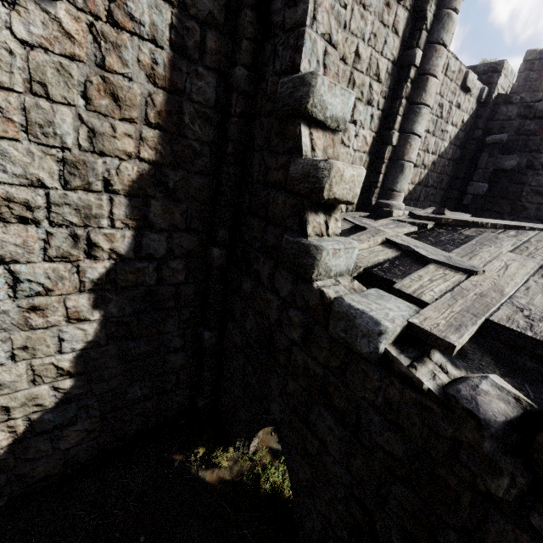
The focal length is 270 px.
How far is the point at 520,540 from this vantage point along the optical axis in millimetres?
1946

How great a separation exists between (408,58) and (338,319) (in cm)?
657

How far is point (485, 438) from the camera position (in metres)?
2.02

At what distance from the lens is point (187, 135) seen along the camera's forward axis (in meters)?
4.00

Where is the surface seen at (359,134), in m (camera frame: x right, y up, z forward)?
(2.01, 3.13, 6.21)

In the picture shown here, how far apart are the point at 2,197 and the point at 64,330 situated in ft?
6.20

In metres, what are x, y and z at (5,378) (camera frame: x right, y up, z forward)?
(-3.59, -1.45, 3.67)

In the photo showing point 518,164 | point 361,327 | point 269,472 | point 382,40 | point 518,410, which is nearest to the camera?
point 518,410

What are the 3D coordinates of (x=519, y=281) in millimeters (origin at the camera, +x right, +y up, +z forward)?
(3288, -129, 3598)

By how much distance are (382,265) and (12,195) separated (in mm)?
4738

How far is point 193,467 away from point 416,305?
4.94 m

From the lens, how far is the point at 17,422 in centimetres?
395

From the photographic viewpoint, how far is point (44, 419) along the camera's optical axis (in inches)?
164

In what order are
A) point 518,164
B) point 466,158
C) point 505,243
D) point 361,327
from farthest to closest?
point 466,158, point 518,164, point 505,243, point 361,327

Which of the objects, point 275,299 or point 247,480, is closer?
point 275,299

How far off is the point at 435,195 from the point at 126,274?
10.0 metres

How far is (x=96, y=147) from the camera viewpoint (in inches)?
134

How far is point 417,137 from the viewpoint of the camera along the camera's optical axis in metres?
6.60

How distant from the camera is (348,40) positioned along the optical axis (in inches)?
202

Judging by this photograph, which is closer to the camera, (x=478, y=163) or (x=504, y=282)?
(x=504, y=282)

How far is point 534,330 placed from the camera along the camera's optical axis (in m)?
2.66

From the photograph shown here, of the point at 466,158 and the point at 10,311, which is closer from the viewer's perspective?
the point at 10,311

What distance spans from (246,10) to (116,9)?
1627 mm
